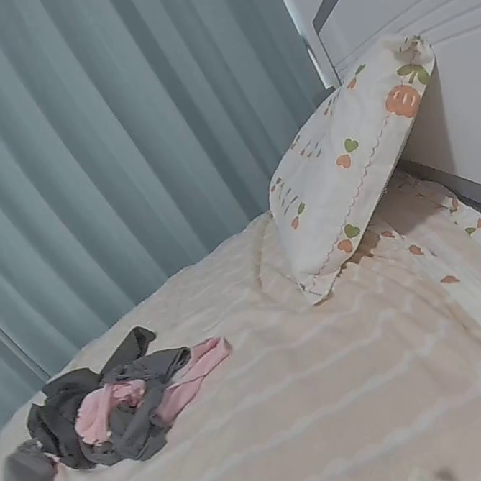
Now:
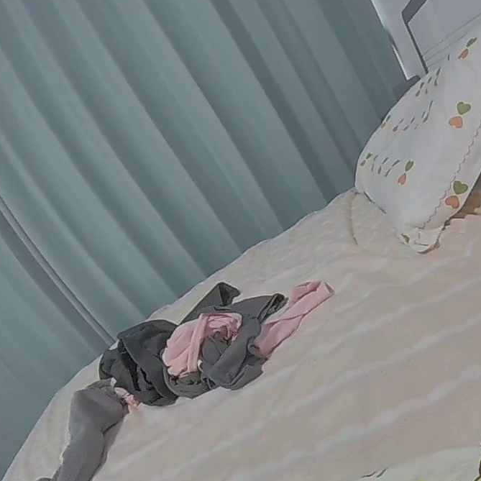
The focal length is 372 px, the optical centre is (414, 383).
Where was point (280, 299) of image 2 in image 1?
[186, 354]
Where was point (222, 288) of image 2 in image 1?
[138, 333]
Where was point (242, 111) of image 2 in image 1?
[157, 131]
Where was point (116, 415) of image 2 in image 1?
[47, 476]
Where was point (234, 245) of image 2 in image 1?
[157, 268]
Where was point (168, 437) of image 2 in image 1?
out of view
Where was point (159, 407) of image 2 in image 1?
[82, 472]
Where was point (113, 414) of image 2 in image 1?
[43, 475]
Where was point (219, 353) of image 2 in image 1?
[126, 424]
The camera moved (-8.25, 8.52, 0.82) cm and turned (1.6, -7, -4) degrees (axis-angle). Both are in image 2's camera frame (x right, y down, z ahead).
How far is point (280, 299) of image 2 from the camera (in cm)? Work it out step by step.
Match in image 1: (186, 354)
Lens distortion: too large to triangulate
Depth by eye ~ 62.6 cm
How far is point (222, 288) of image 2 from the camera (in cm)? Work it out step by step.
Match in image 1: (138, 333)
Lens distortion: too large to triangulate
Depth by eye ~ 80.5 cm
